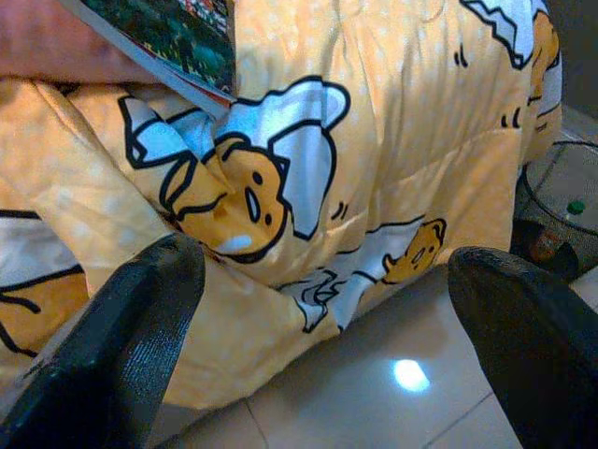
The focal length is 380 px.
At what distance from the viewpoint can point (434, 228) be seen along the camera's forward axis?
580mm

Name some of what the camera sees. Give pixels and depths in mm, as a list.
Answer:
- green cap (576, 209): 771 mm

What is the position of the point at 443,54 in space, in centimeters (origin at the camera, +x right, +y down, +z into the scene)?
(15.7, -18.0, 40.1)

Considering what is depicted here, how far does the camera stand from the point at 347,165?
1.241 ft

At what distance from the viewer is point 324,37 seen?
0.367 m

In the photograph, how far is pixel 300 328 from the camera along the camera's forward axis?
44.5 cm

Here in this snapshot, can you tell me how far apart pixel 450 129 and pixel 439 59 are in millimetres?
86

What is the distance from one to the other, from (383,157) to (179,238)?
0.339 metres

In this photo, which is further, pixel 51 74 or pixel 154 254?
pixel 51 74

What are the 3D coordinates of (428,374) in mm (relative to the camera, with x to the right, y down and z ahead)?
(270, 316, 772)

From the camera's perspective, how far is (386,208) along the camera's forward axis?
0.467 meters

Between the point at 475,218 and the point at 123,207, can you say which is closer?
the point at 123,207

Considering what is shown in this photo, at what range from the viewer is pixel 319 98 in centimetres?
34.8

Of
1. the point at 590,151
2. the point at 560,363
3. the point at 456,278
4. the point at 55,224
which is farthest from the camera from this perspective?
the point at 590,151

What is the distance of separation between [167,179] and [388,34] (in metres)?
0.272

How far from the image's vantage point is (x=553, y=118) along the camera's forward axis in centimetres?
62.1

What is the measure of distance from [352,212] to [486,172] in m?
0.240

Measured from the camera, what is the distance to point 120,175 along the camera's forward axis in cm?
28.3
